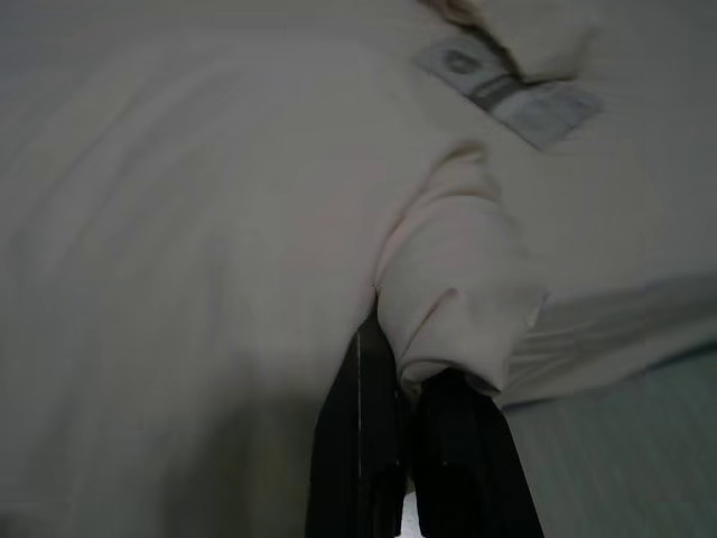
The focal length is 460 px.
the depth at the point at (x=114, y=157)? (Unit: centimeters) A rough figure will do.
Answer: 15 cm or so.
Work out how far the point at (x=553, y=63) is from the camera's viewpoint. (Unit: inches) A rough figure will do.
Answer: Roughly 22 in.
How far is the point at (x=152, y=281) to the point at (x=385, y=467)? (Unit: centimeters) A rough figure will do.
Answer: I'd say 8 cm.
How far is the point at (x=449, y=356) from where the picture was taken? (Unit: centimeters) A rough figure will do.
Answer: 7 cm or so.
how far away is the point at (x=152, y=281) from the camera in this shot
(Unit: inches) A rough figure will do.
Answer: That's 5 in.
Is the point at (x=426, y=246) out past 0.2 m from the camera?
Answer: no
